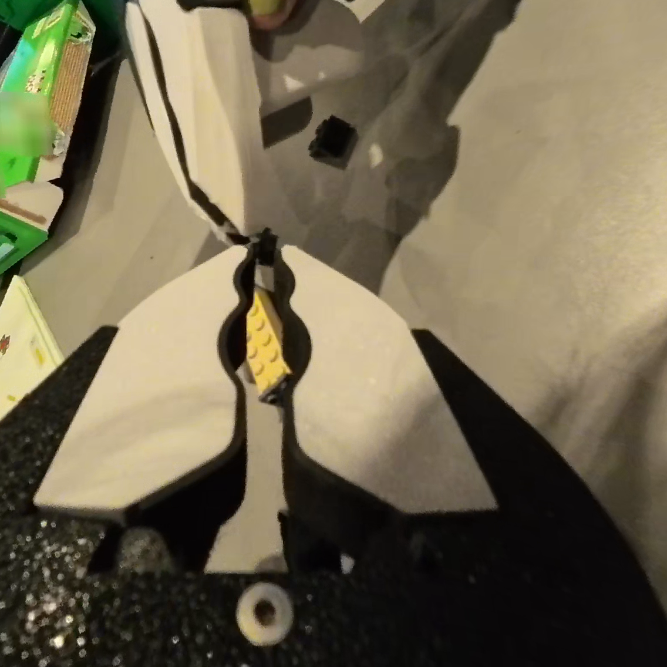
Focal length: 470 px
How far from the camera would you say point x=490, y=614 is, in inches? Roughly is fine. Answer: 2
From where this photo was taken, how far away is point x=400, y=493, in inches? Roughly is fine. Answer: 3
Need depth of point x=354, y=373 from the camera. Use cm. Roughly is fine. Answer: 9
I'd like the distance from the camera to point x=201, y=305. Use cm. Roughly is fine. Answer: 10
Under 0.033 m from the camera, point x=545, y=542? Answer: Nope
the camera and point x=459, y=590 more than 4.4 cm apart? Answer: Yep
